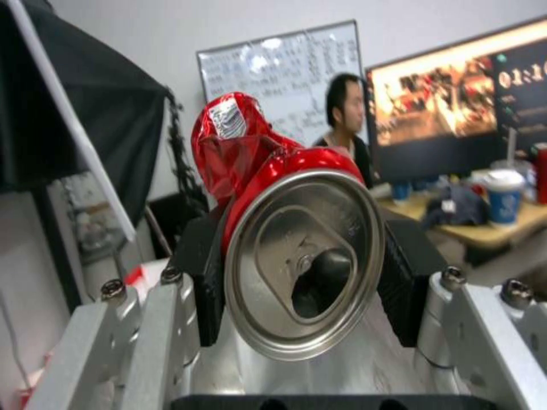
The camera's distance to the point at column 188, row 106 is greater than its distance to the point at column 396, row 121 by 130 centimetres.
The estimated distance from the point at column 188, row 106 to the point at column 166, row 242 is 94 centimetres.
The camera is separated from the point at column 216, row 91 by 237 centimetres.
Between the point at column 32, row 219 and the point at column 166, row 242, the one that comes first in depth is the point at column 32, row 219.
